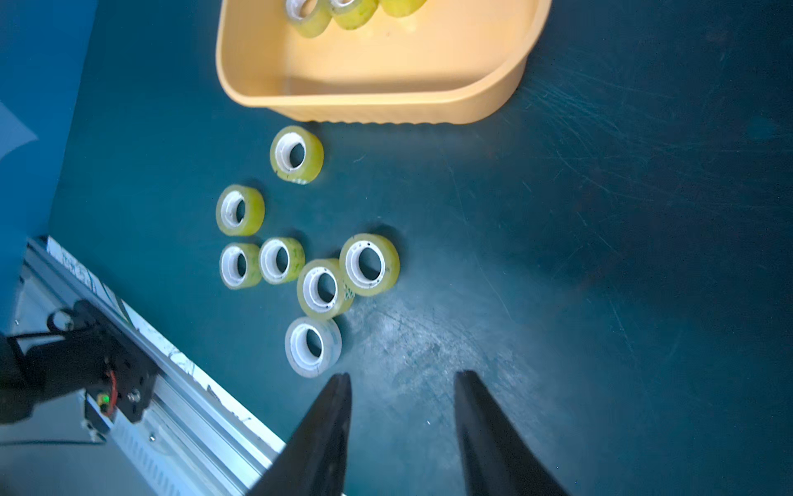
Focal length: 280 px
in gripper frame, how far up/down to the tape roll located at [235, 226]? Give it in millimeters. Down 26 millimeters
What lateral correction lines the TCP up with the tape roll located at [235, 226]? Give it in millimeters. Left 164 millimeters
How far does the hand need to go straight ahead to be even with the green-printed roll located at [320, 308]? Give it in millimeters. Around 125 millimeters
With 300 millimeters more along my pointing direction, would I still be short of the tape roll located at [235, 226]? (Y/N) N
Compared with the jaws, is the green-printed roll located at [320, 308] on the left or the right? Left
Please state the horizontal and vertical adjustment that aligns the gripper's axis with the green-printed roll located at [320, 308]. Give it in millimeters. Left 65 millimeters; down 67 millimeters
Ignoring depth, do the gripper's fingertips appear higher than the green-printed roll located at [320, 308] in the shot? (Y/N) N
